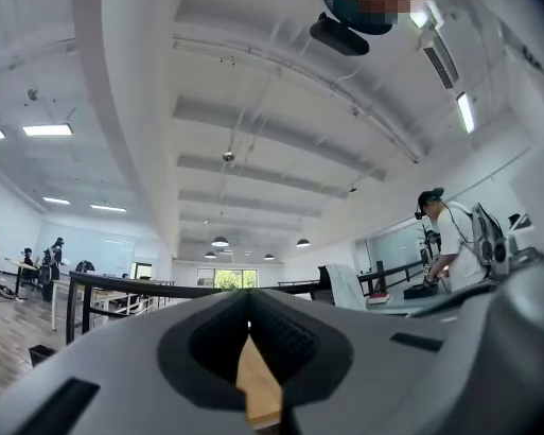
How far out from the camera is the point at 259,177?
13.193ft

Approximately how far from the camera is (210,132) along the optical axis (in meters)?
2.65

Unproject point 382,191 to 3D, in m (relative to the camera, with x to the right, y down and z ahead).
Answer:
(3.396, -0.750, 4.503)

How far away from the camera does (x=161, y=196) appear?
8.456ft

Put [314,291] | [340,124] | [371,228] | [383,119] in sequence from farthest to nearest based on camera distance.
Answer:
[371,228] → [340,124] → [383,119] → [314,291]

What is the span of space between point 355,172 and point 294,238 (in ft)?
11.86

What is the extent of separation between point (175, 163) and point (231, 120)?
1.75 m

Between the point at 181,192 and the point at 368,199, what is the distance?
5.90 metres

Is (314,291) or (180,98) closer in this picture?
(314,291)

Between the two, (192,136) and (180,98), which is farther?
(192,136)

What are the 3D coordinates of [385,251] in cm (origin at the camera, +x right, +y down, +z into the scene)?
(442.7, 135.1, 568.9)

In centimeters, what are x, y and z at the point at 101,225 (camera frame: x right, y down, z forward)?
(-554.2, 35.1, 349.4)

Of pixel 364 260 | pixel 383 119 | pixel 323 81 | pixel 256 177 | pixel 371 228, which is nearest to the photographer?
pixel 323 81

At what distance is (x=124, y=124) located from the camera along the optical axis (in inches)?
33.05

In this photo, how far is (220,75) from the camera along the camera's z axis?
1692 mm

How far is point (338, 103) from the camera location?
2116 mm

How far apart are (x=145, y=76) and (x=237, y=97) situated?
4.743 feet

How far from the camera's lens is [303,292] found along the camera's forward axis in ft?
4.14

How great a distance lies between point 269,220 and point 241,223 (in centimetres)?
109.7

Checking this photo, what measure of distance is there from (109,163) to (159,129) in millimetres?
2484

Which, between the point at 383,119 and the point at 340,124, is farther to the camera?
the point at 340,124

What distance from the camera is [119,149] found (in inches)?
38.41

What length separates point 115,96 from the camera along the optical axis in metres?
0.59
